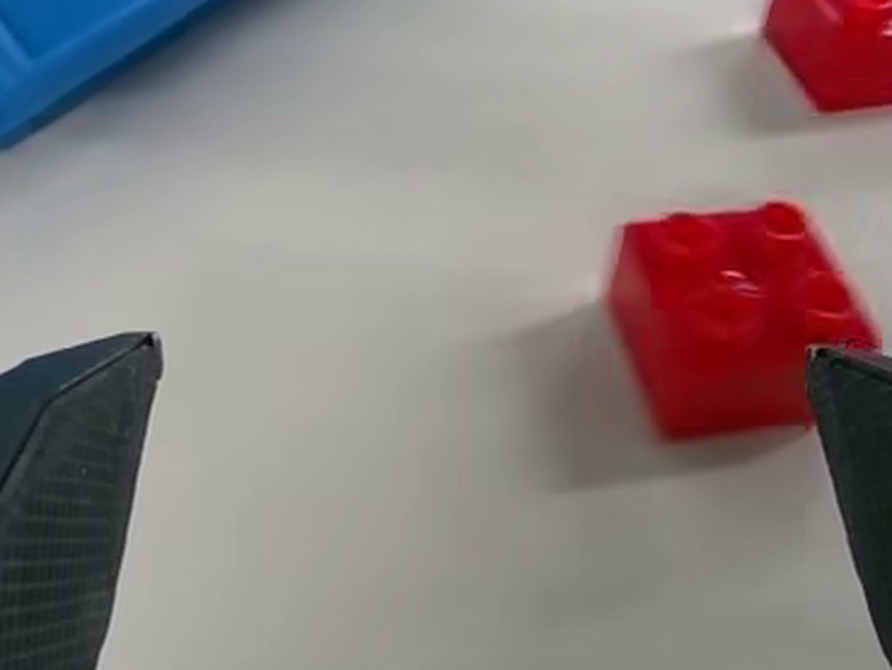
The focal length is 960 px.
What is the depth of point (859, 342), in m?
0.143
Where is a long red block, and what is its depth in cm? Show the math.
Position in the image: (721, 298)
Edges: (621, 333), (858, 304)
Size in pixels = √((858 - 621)² + (333 - 304)²) = 239 px
Real size ≈ 3.7 cm
Depth = focal length · real size / size in pixels = 960 · 3.7 / 239 = 14.9 cm
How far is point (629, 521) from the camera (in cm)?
14.2
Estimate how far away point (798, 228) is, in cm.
15.4
